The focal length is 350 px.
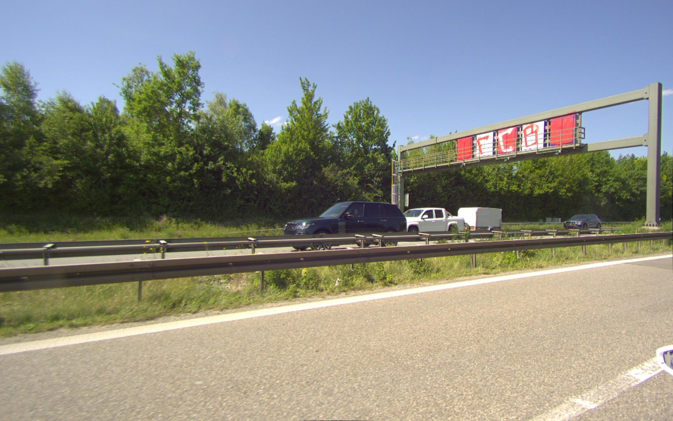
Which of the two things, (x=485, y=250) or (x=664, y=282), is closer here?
(x=664, y=282)

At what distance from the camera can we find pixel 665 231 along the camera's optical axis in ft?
51.8

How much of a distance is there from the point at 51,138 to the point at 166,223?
9.21 m

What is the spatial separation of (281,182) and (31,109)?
59.9ft

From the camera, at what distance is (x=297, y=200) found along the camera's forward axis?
32.2 m

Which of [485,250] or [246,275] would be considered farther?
[485,250]

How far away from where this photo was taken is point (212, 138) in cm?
2911

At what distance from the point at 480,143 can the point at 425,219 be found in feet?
53.3

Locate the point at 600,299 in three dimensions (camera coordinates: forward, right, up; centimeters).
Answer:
(581, 440, -140)

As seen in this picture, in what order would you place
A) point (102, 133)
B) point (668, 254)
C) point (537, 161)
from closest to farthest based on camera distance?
point (668, 254) < point (102, 133) < point (537, 161)

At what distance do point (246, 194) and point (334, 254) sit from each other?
24.9m

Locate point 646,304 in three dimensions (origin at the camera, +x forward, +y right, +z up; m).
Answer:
(5.58, 4.97, -1.42)

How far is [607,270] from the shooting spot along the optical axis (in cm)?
863

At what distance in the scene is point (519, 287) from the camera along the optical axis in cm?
662

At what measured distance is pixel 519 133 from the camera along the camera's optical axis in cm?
2385

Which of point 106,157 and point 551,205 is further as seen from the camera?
point 551,205

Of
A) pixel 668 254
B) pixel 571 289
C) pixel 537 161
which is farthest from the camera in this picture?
pixel 537 161

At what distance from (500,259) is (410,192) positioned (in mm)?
30115

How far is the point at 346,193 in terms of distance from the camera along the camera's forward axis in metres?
34.6

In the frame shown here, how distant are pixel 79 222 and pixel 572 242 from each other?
28.3m

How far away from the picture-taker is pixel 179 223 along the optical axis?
26.1 m

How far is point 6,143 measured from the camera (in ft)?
74.2

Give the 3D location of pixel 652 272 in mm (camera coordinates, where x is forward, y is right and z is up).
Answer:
(8535, 7748, -1404)
